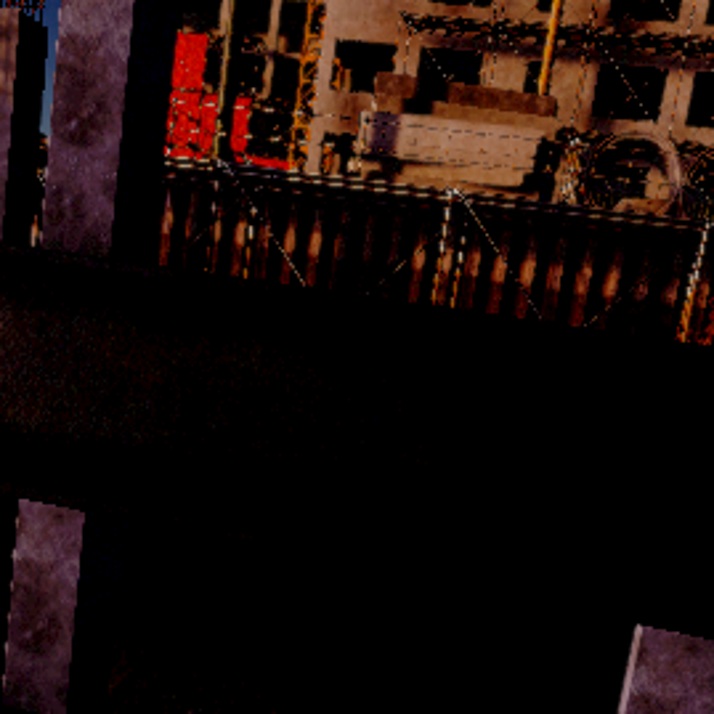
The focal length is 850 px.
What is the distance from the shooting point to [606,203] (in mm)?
33484

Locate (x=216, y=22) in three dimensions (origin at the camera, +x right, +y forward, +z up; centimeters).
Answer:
(-1054, 7672, 2522)

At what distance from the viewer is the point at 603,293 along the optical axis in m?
15.1

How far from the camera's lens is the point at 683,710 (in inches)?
213

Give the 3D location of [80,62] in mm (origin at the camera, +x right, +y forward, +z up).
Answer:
(-1984, 7180, 2046)

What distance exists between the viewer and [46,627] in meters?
6.95

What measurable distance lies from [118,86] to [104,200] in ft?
2.67

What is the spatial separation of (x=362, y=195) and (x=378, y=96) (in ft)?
17.7

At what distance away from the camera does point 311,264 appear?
54.7 ft

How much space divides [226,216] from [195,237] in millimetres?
742

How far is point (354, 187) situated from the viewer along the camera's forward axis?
14797 mm

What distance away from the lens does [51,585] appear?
696cm

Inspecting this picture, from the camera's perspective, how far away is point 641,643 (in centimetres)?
553

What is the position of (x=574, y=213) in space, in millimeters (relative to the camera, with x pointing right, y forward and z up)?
(3443, 13666, 2072)

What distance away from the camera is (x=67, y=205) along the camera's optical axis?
281 inches

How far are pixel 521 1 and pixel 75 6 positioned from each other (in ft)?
120
